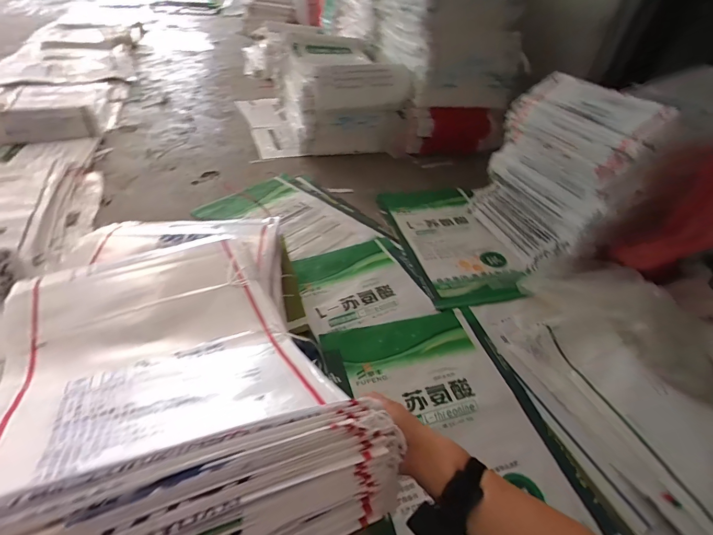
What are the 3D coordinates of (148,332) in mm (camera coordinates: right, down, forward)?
(-472, 148, 860)

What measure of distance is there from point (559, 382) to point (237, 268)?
0.982m

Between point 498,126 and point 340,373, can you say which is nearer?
point 340,373

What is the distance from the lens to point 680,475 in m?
0.879

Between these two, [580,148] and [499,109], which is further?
[499,109]

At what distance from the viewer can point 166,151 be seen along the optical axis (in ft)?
6.976

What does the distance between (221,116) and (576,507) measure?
2.756 meters

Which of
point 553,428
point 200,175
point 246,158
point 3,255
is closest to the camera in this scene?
point 553,428

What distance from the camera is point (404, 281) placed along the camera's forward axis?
4.706 ft

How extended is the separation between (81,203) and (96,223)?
0.168 meters

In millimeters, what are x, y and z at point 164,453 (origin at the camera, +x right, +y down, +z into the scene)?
(-206, 199, 407)

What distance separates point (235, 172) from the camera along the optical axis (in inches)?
79.47

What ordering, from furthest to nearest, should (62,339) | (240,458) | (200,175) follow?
(200,175) → (62,339) → (240,458)

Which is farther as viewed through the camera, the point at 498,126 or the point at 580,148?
the point at 498,126

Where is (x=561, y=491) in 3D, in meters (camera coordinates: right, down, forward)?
(0.503, 0.550, 0.930)

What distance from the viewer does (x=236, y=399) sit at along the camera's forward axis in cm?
66.0

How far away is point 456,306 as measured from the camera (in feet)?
4.454

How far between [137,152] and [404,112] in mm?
1479

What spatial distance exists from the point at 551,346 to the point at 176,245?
45.52 inches

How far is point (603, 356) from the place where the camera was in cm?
118.8

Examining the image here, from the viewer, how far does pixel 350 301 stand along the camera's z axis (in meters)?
1.332

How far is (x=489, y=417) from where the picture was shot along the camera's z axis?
1.059 metres

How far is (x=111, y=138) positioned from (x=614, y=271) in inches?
97.98
